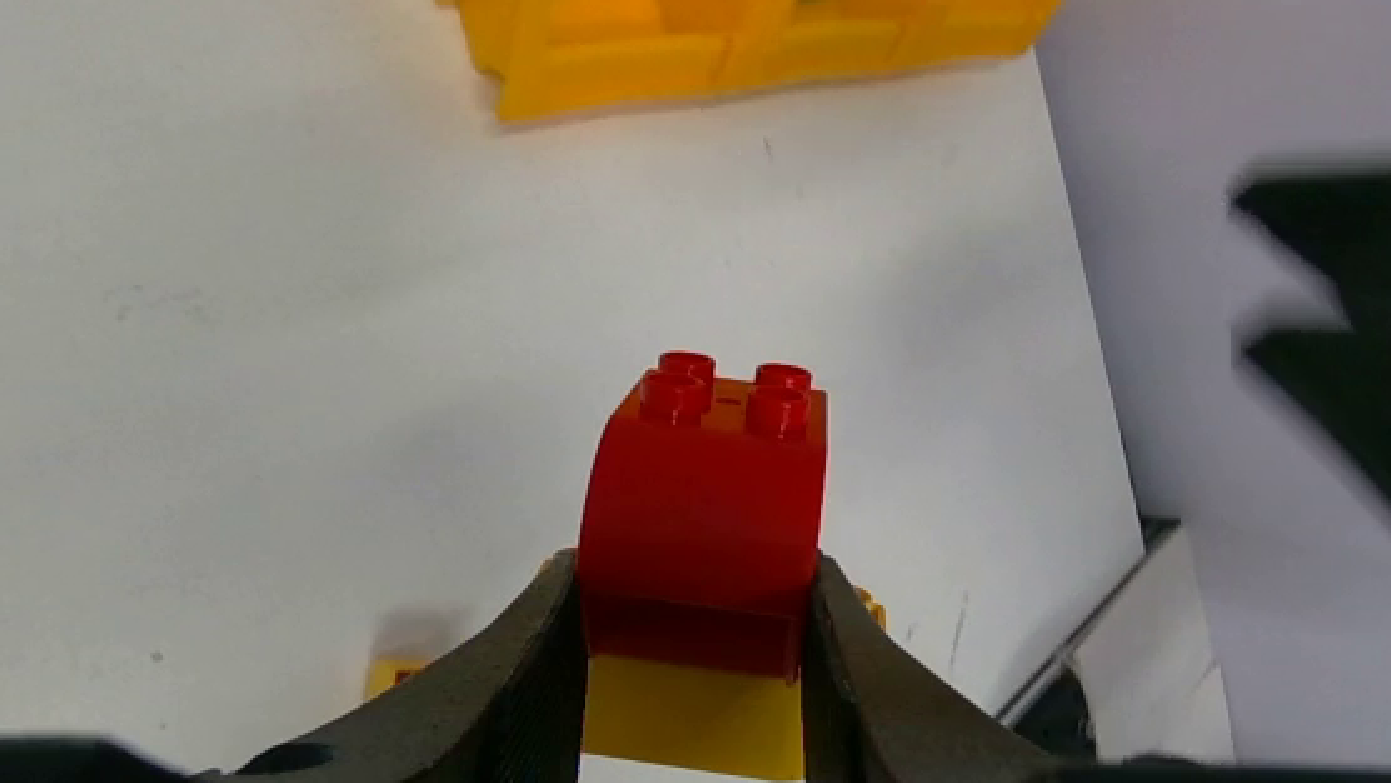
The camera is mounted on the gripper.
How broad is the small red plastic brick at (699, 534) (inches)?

about 1.2 inches

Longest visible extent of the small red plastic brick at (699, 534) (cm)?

about 4.5 centimeters

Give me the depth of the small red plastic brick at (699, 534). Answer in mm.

about 132 millimeters

